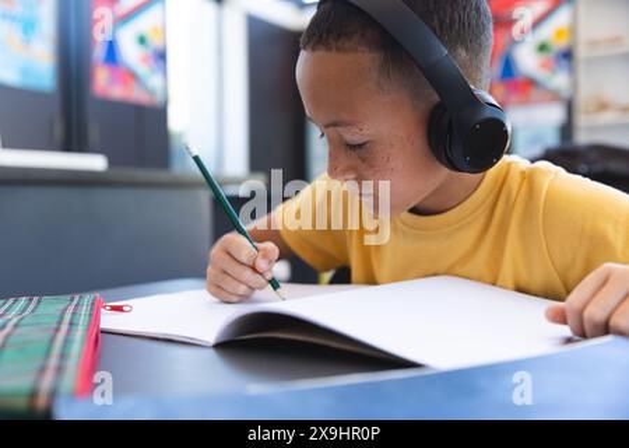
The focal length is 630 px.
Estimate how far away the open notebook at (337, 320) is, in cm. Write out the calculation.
Endpoints: (100, 326), (568, 329)
Actual size: about 30.4 cm
Size in the image = sqrt((568 - 100)^2 + (329 - 326)^2) = 468 px
Distance from the camera = focal length * actual size / size in the image = 630 * 30.4 / 468 = 40.9 cm
